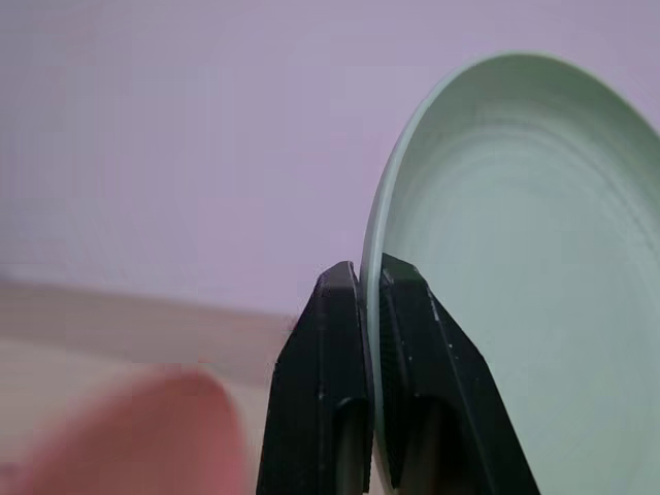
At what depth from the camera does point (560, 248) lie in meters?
0.149

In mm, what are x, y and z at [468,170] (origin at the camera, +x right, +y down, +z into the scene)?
(48, -26, 136)

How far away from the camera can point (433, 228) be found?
12.9 centimetres

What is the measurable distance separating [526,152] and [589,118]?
0.035 m

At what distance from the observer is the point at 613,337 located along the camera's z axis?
0.494ft

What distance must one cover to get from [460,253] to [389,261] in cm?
5.6

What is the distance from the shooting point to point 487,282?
13.0 cm

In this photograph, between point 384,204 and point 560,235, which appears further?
point 560,235

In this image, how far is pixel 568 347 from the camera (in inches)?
5.45

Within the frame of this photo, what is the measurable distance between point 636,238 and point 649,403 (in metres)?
0.067

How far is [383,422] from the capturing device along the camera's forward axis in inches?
2.76

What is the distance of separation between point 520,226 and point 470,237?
0.023 metres

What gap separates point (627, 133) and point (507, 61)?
7.5 centimetres

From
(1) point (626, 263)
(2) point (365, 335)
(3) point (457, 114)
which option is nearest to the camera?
(2) point (365, 335)

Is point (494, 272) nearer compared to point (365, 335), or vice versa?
point (365, 335)

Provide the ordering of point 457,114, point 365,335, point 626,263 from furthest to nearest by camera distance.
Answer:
point 626,263 → point 457,114 → point 365,335

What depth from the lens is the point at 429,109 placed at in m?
0.117

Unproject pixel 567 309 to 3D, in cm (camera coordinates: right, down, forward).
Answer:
(8.6, 2.2, 14.3)

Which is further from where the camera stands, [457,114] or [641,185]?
[641,185]

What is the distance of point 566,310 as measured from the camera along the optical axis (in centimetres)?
14.3

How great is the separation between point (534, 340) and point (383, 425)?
0.281 ft

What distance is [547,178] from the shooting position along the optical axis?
152mm

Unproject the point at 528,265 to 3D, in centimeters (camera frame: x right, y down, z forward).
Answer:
(7.0, 0.6, 13.9)
